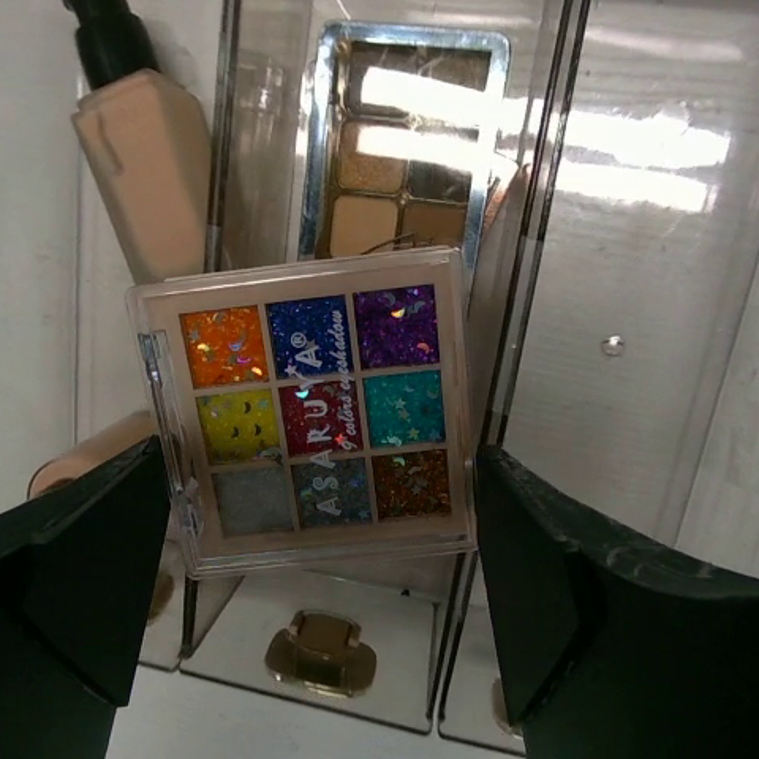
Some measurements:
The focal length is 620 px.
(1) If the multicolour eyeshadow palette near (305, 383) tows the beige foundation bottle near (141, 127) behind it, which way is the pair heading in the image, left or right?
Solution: Right
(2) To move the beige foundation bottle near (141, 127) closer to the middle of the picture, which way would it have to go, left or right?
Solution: Right
